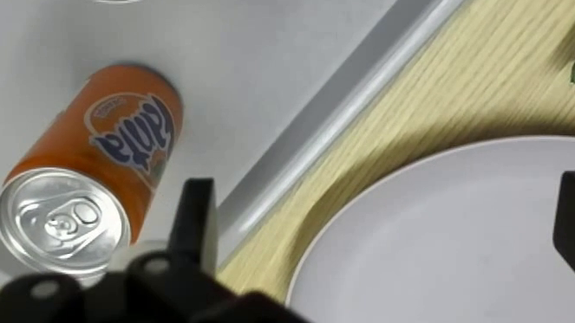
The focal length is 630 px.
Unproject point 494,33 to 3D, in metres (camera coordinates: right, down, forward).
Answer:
(0.101, -0.063, 0.311)

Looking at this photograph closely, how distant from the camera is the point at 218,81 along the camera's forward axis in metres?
0.33

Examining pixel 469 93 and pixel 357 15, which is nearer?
pixel 357 15

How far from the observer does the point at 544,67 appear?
31.9cm

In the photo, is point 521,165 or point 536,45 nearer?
point 536,45

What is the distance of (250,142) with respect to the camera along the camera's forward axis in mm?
344

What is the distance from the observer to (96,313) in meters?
0.11

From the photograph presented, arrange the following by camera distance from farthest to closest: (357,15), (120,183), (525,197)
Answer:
(525,197) → (357,15) → (120,183)

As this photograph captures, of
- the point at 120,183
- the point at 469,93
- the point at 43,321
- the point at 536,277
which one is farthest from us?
the point at 536,277

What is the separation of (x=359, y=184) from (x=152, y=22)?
0.474ft

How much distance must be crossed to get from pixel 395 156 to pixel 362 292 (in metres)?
0.10

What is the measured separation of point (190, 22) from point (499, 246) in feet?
0.71

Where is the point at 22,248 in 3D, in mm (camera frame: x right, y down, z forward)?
(-107, 35, 255)

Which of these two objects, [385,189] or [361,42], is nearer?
[361,42]

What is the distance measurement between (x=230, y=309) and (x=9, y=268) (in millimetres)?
334

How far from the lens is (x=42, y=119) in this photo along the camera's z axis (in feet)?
1.12

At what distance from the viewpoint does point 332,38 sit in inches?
12.28

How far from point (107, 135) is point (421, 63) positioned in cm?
16.0

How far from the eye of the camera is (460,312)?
398 millimetres

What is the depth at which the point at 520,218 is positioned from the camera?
0.36m

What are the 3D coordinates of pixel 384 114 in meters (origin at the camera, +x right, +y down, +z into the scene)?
(0.051, -0.025, 0.336)

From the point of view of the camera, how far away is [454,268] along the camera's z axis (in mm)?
381

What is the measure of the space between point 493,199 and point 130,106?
203 mm
